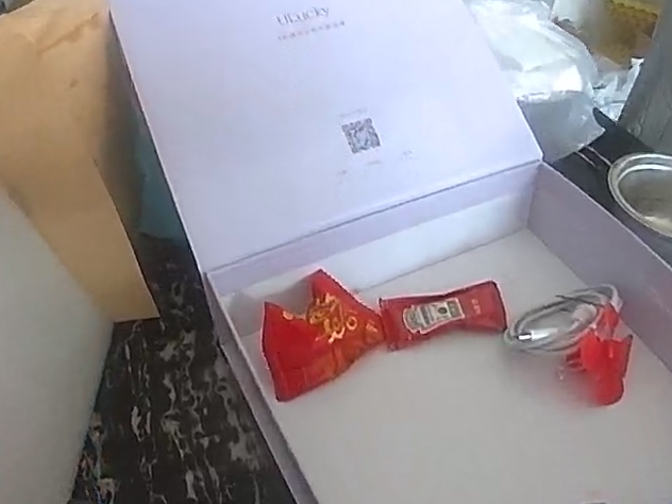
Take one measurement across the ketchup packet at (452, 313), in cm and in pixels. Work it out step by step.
Physical size ~ 7.1 cm
Edges: (385, 325), (503, 305)
Size in the image = sqrt((503 - 385)**2 + (325 - 305)**2) = 120 px
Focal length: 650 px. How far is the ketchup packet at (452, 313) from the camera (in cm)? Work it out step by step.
Depth = focal length * physical size / size in the image = 650 * 7.1 / 120 = 38.5 cm
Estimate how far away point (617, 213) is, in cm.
37.0
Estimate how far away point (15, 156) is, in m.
0.300
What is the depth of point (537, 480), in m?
0.305
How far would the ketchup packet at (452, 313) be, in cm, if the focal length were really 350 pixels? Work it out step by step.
Depth = focal length * physical size / size in the image = 350 * 7.1 / 120 = 20.7 cm
